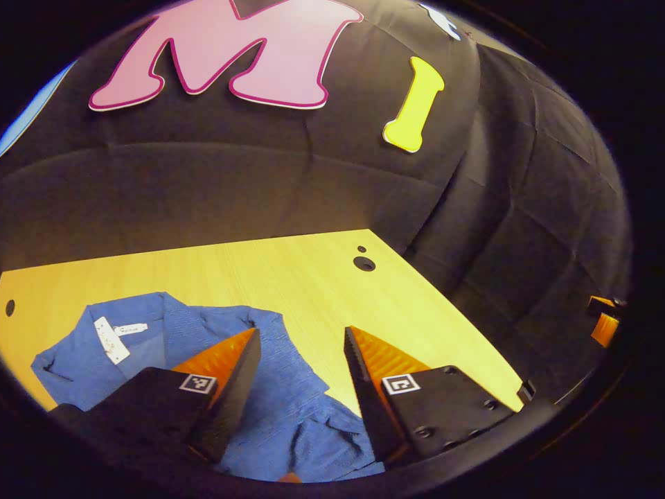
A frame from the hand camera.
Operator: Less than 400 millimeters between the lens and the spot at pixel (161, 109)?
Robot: yes
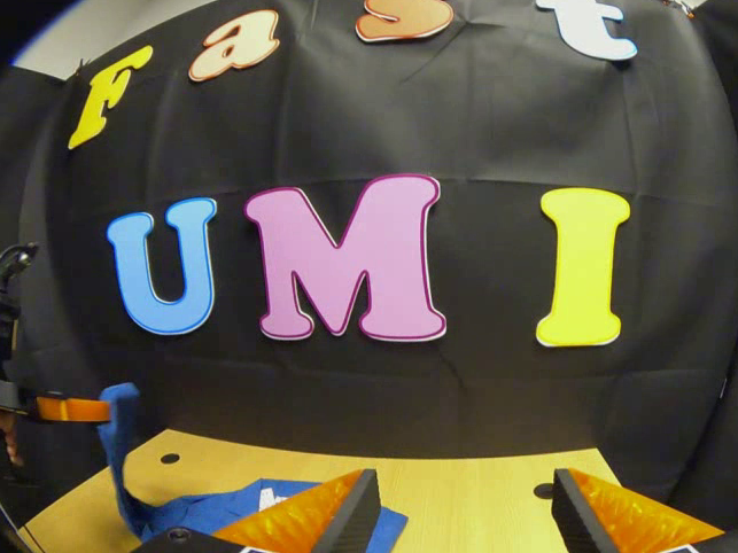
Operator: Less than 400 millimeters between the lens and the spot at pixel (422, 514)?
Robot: no
